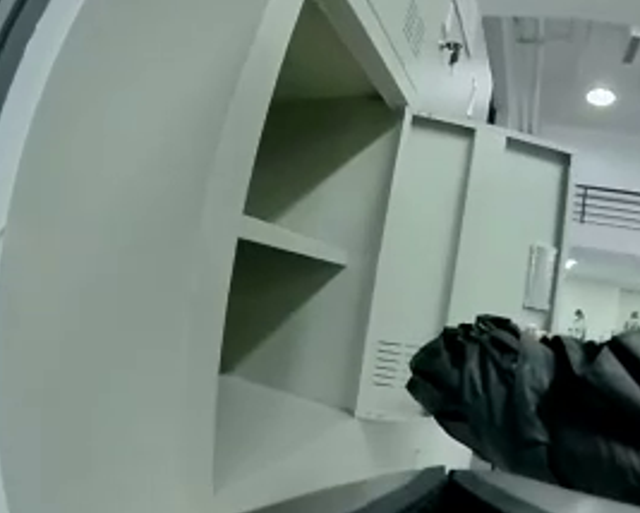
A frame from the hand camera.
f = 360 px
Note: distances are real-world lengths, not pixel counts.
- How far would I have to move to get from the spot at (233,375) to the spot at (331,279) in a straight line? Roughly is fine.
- 23 cm.
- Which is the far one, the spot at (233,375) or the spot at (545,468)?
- The spot at (233,375).
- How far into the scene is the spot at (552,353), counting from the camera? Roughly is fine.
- 17 cm.
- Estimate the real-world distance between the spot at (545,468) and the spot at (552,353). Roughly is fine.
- 6 cm.
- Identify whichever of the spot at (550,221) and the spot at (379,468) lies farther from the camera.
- The spot at (379,468).
